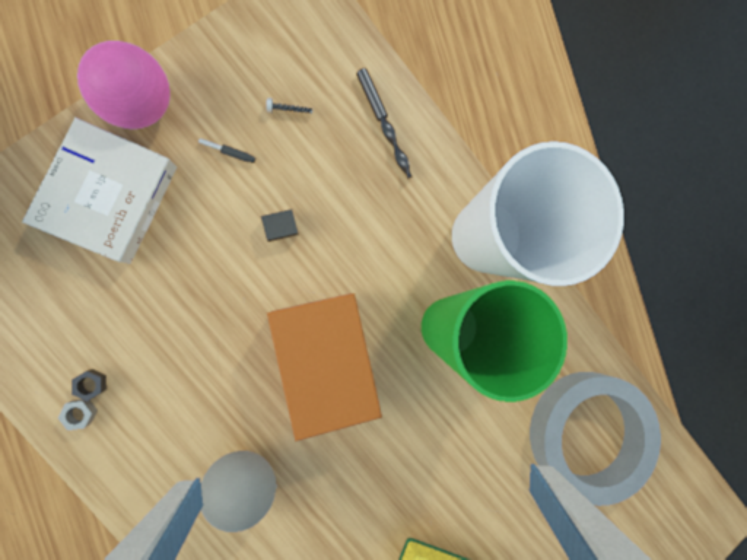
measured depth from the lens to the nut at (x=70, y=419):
0.314 m
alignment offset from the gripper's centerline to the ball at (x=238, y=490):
Left 0.083 m; down 0.124 m
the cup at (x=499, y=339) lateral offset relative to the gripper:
Right 0.104 m
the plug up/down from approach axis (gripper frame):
Up 0.103 m
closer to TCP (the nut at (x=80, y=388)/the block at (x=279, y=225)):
The block
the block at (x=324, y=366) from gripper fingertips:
0.202 m
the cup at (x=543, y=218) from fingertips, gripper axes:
Right 0.143 m; up 0.052 m; forward 0.247 m
